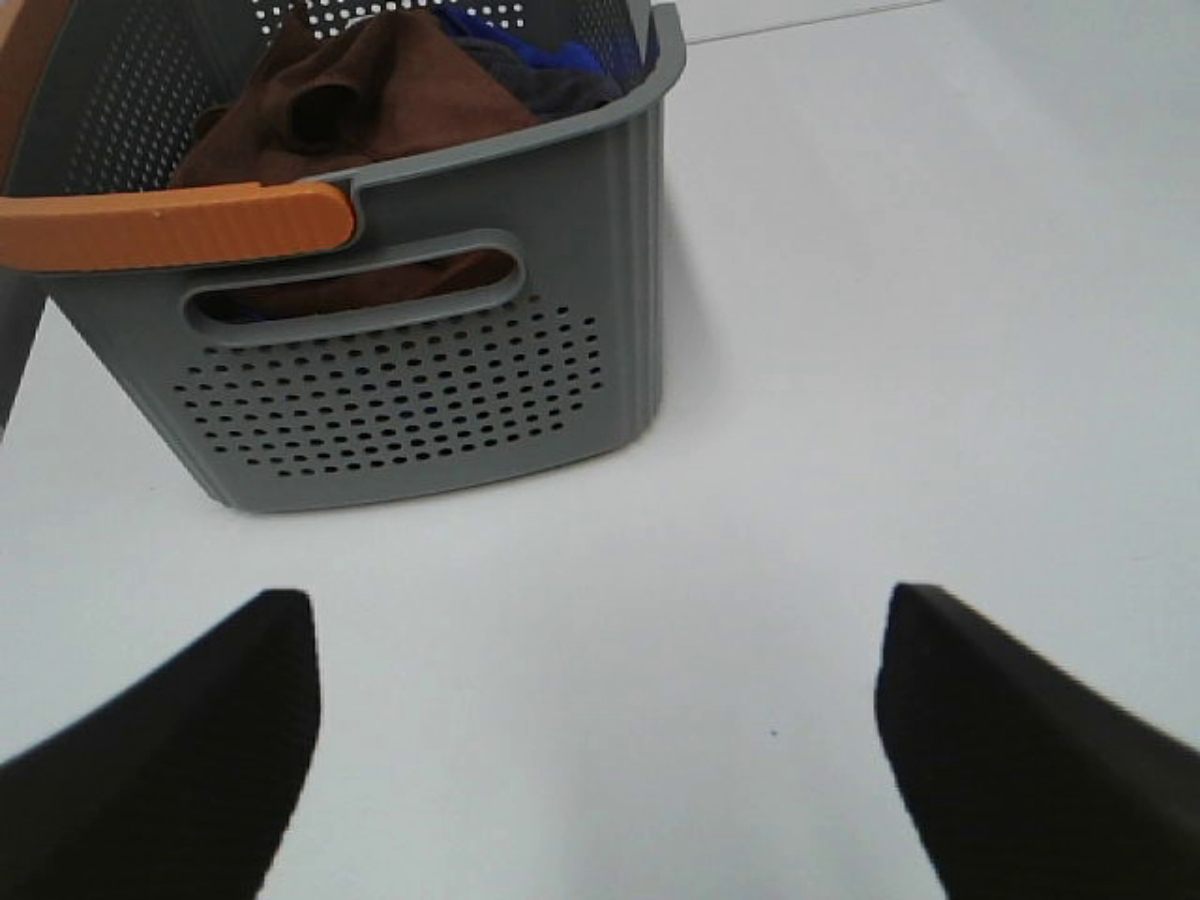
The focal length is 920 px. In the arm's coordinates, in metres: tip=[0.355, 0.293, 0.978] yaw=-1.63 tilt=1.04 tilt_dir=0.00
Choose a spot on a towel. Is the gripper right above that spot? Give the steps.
Towel: pixel (377, 104)
Where the gripper would land: below the picture
Gap right in the picture: about -0.115 m
Gap up in the picture: about 0.346 m
Picture right, in the arm's axes = (cos(yaw), sin(yaw)) = (cos(-1.63), sin(-1.63)) = (-0.059, -0.998)
Picture up, in the arm's axes = (-sin(yaw), cos(yaw)) = (0.998, -0.059)
Move = gap right * picture right + gap up * picture up = -0.115 * (-0.059, -0.998) + 0.346 * (0.998, -0.059) = (0.352, 0.094) m
New position = tip + move = (0.355, 0.293) + (0.352, 0.094) = (0.707, 0.387) m
Distance to move = sqrt(0.352^2 + 0.094^2) = 0.364 m
Lined up (within 0.02 m)? 0.364 >= 0.02, so no
